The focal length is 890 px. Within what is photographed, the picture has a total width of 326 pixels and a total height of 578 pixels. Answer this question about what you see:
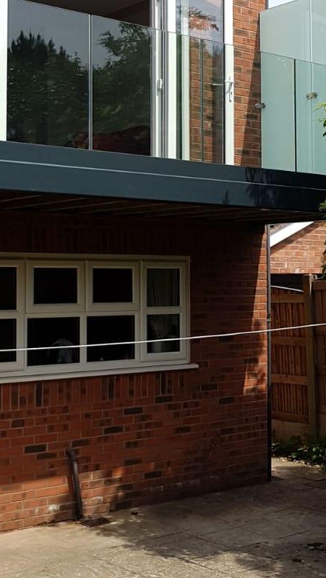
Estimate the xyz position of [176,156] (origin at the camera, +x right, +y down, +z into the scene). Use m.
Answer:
(0.13, -1.28, 8.46)

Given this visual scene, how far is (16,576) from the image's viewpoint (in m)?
7.34

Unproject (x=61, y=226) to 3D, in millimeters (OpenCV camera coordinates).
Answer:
(-1027, -639, 9055)

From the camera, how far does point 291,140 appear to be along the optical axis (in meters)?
9.47

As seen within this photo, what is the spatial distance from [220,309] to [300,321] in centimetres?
230

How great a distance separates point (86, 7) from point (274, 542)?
694 cm

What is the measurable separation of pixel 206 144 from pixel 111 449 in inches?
132

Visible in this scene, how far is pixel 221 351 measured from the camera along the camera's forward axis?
10517 mm

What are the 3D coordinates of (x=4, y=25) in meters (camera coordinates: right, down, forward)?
(-1.27, -2.12, 7.06)

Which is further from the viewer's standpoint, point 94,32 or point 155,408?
point 155,408

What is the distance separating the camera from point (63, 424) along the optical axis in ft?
29.8

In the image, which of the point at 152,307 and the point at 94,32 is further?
the point at 152,307

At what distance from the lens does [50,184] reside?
7.13 meters

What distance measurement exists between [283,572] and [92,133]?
3.96 metres

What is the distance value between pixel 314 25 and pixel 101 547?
19.8ft

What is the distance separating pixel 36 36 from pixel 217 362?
4686 millimetres

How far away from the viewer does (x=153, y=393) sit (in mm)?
9858

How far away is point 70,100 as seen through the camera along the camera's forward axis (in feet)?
24.3

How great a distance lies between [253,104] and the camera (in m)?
9.77

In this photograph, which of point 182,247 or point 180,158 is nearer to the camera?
point 180,158

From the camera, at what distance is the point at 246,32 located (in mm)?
10261
